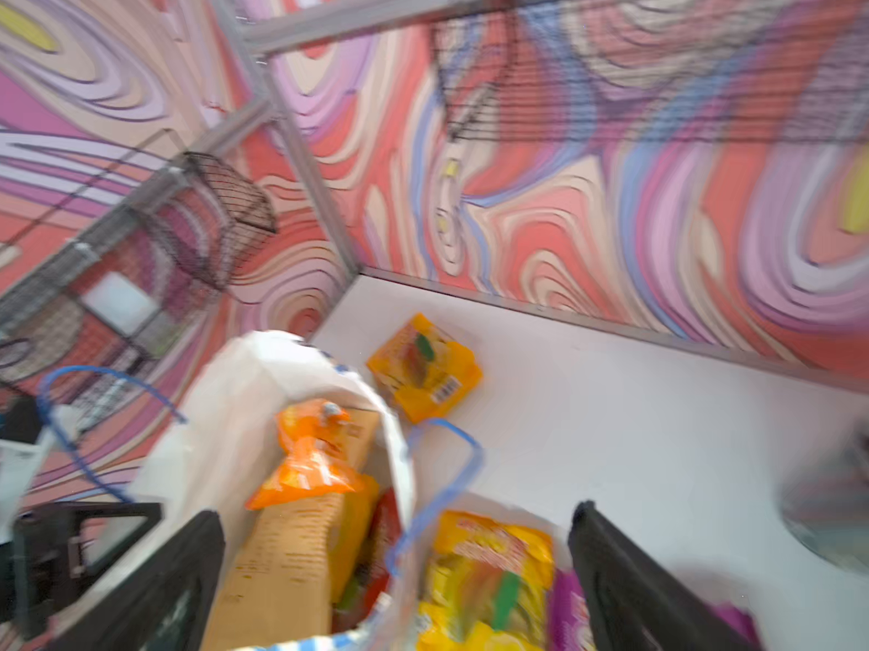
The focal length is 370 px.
**What's the image-vertical offset of the red packet at pixel (379, 539) from the gripper's line in the wrist camera? Use a full sentence.**
In the gripper frame, the vertical correction needed to align with the red packet at pixel (379, 539) is 308 millimeters down.

**If the gripper moves 100 millimeters in the direction it points, is it still short of the red packet at pixel (379, 539), or not? True or false?**
true

**In which direction and by how much should the end effector translate sideways to align with the red packet at pixel (379, 539)? Use a full sentence.**
The side offset from the fingertips to the red packet at pixel (379, 539) works out to 9 millimeters to the left.

